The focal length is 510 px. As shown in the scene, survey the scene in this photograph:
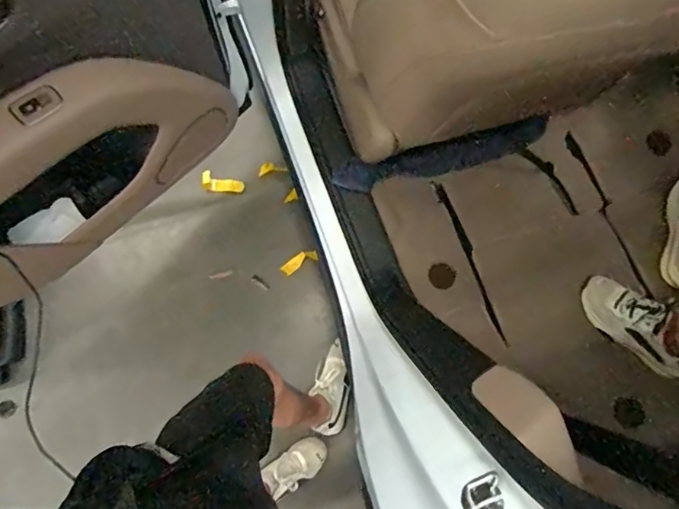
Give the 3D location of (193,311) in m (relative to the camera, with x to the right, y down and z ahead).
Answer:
(-0.429, 0.166, 1.493)

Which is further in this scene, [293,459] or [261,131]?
[261,131]

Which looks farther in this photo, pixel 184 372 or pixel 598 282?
pixel 184 372

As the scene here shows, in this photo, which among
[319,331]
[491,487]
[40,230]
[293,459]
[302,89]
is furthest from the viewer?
[319,331]

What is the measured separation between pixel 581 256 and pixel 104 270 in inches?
49.46

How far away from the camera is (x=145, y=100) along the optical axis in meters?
0.786

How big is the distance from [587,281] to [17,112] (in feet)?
3.627

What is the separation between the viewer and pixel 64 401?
1.380 m

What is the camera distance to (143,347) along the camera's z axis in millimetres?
1458

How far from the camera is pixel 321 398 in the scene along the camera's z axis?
132.7 cm

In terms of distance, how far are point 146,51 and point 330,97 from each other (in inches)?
16.85

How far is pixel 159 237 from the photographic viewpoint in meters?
1.484

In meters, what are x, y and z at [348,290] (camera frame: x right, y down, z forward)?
(0.021, 0.084, 1.182)

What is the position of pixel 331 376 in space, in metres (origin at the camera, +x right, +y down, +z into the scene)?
(-0.021, 0.322, 1.343)

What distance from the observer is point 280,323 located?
1.502 m

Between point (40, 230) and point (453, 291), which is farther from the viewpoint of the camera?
point (453, 291)

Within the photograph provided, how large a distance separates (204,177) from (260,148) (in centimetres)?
18.8

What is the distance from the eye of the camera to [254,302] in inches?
59.31

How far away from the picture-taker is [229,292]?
4.957ft

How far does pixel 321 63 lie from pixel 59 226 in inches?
25.10

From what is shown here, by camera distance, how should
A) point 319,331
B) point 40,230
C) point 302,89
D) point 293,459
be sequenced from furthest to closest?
point 319,331 → point 293,459 → point 302,89 → point 40,230

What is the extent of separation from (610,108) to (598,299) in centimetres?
43.4

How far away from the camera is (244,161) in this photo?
154.3 cm
